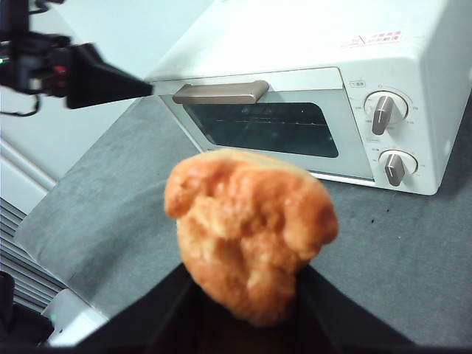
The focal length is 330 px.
Measured from the camera, the golden-orange bread is 3 inches away.
